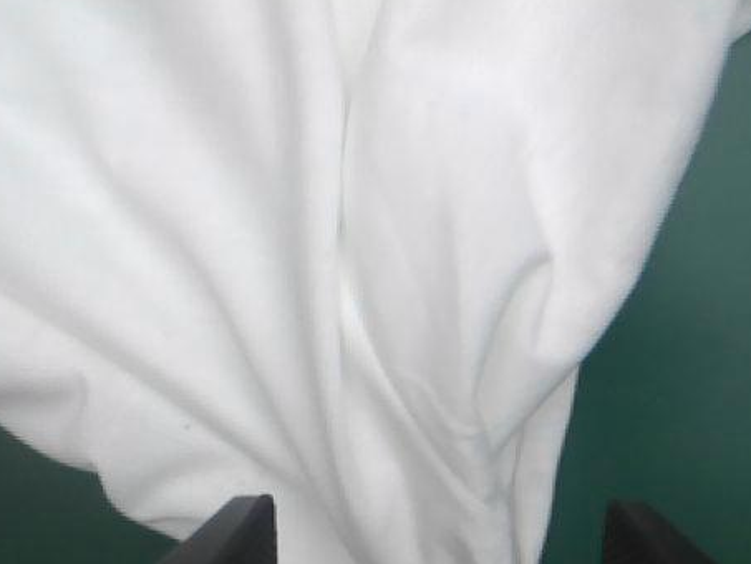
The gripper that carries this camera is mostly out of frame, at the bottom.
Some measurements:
> How far must I translate sideways so my jaws align with the white fabric at pixel (295, 239)?
Should be 3.7 cm left.
> In the eye-in-hand camera, how far vertically is the white fabric at pixel (295, 239) from the gripper's approach line?
2.2 cm up.
> What's the remaining forward stroke to the white fabric at pixel (295, 239)?
Approx. 10.9 cm.
